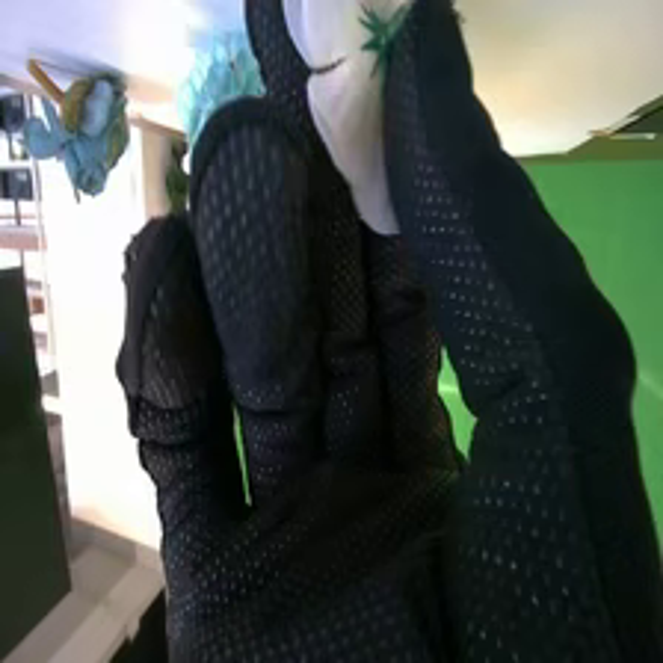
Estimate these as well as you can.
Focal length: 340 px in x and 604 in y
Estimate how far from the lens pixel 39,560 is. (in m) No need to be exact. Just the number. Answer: 0.58
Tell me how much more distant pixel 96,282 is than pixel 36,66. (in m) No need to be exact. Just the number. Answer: 2.48
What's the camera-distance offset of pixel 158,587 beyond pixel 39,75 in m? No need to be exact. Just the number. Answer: 2.68
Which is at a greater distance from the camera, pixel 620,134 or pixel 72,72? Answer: pixel 620,134
